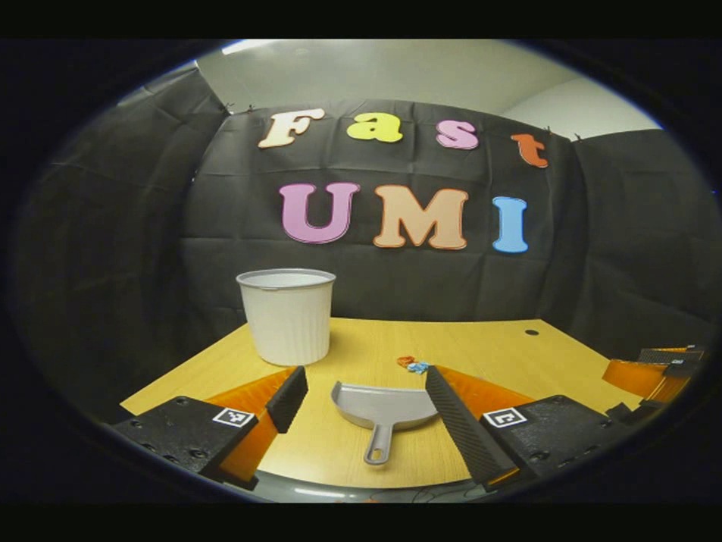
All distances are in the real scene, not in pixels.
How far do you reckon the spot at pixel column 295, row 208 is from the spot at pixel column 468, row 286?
60.6 centimetres

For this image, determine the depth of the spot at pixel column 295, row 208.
70.2 centimetres

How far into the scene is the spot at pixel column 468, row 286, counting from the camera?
71.3 centimetres

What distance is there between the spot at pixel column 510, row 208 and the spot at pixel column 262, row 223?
81.8 centimetres

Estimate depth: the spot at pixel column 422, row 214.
69.7 centimetres

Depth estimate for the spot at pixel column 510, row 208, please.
68.4 centimetres

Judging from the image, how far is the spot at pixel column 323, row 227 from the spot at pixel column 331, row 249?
8.1 centimetres

